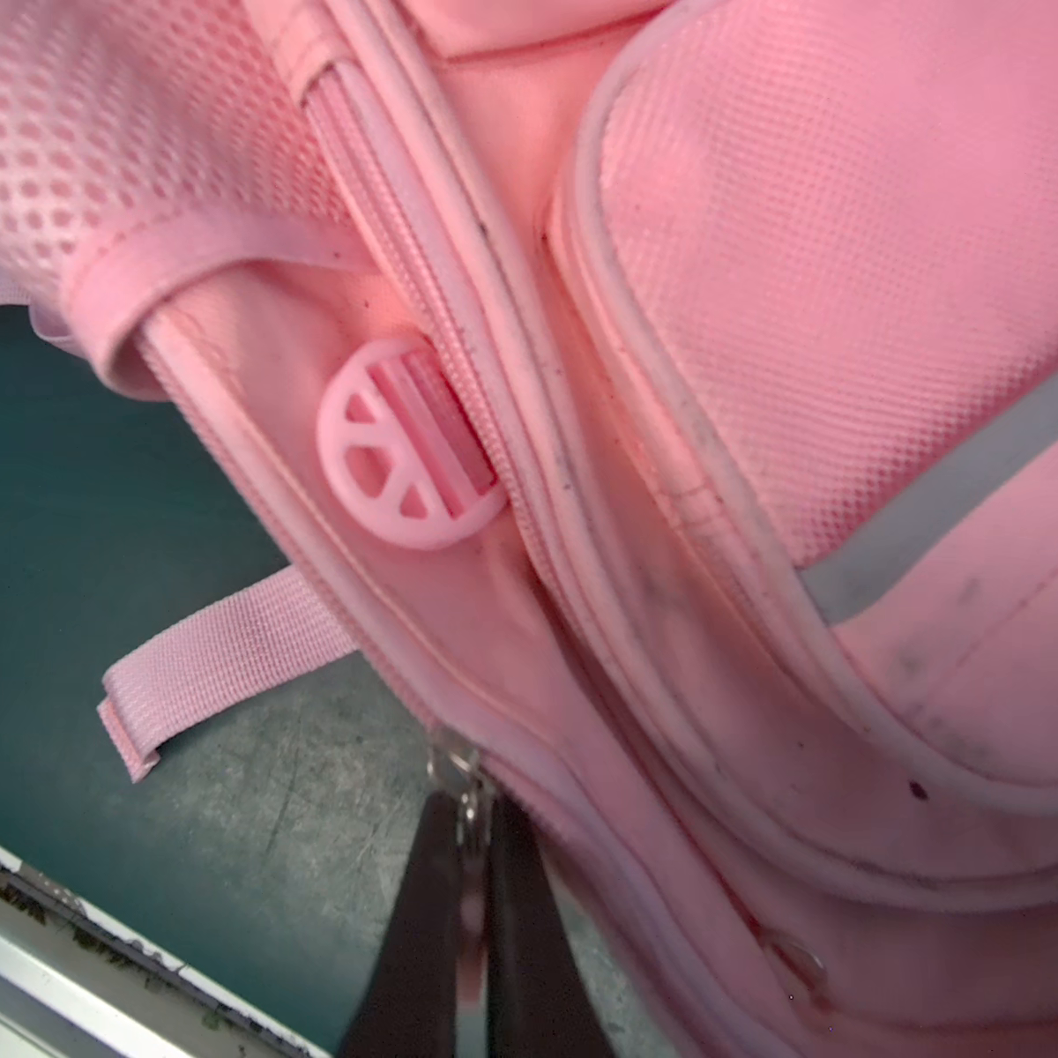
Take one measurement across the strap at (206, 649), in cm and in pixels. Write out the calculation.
Physical span: about 3.0 cm
Endpoints: (187, 617), (238, 701)
Span in pixels = sqrt((238 - 187)^2 + (701 - 617)^2) = 98 px
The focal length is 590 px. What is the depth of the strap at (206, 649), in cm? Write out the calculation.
Depth = focal length * physical span / span in pixels = 590 * 3.0 / 98 = 18.1 cm
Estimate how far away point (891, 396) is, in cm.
9.5
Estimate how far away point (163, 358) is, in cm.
6.9
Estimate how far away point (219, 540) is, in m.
0.20
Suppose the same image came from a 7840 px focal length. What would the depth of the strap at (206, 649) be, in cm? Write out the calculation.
Depth = focal length * physical span / span in pixels = 7840 * 3.0 / 98 = 240.0 cm
